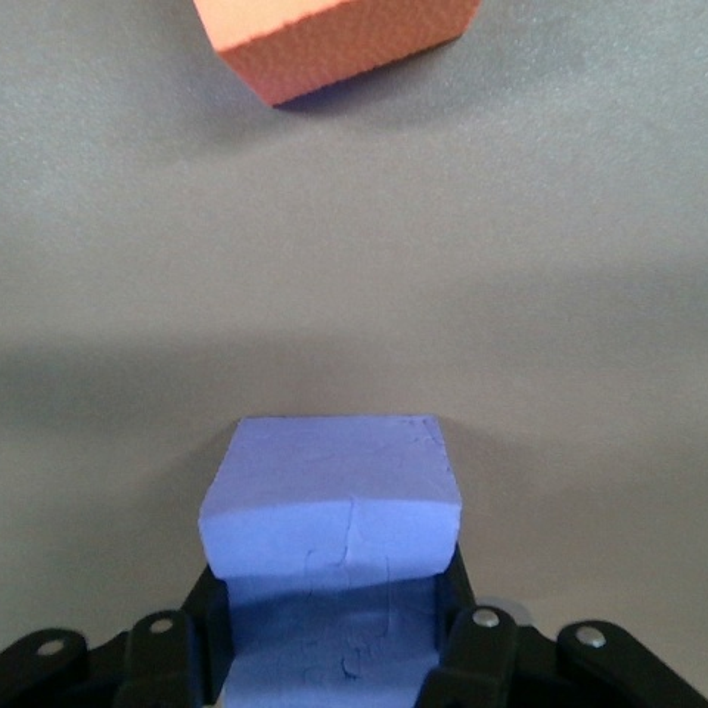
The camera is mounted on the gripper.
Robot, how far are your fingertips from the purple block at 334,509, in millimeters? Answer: about 41 mm
